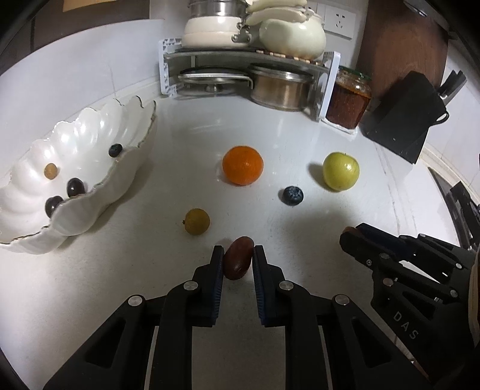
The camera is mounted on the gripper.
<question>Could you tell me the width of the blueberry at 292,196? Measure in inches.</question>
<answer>around 0.9 in</answer>
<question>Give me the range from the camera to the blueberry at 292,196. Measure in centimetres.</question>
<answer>around 18.0 cm</answer>
